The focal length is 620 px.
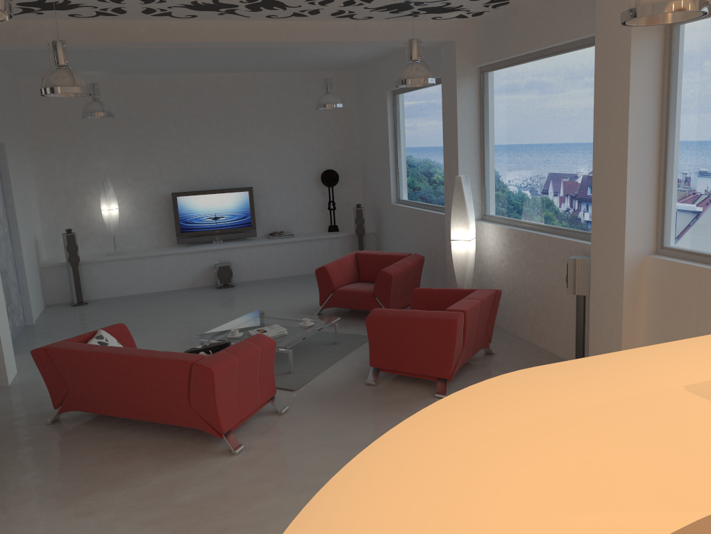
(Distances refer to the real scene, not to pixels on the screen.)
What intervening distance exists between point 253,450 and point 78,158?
7.25 meters

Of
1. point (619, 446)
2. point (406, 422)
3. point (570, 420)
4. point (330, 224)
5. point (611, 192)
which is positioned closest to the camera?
point (619, 446)

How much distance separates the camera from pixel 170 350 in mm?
7079

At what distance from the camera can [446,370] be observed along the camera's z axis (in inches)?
212

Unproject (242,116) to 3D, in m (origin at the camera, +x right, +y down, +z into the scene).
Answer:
(-1.95, -2.60, 10.66)

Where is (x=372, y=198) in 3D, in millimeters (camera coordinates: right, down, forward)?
(305, -1228, 11053)

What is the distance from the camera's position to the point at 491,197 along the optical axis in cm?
736

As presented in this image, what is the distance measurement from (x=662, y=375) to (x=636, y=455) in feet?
1.09

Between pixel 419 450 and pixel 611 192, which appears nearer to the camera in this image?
pixel 419 450

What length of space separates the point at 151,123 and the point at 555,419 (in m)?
10.3

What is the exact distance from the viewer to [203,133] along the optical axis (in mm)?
10506

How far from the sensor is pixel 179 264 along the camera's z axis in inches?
400

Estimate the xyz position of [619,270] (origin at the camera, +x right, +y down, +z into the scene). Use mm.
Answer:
(2116, 25, 4945)

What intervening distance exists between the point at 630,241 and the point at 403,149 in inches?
212

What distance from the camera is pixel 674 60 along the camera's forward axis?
4.60 meters

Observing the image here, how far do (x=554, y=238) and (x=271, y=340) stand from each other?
9.67 ft

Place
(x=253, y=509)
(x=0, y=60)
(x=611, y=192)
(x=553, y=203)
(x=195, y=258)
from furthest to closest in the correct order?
1. (x=195, y=258)
2. (x=0, y=60)
3. (x=553, y=203)
4. (x=611, y=192)
5. (x=253, y=509)

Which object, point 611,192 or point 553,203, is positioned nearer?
point 611,192

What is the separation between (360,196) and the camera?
37.9 feet

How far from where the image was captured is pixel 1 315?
20.6 feet

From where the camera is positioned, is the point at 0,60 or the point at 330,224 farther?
the point at 330,224

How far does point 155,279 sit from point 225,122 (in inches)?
115

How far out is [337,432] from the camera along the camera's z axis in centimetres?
481
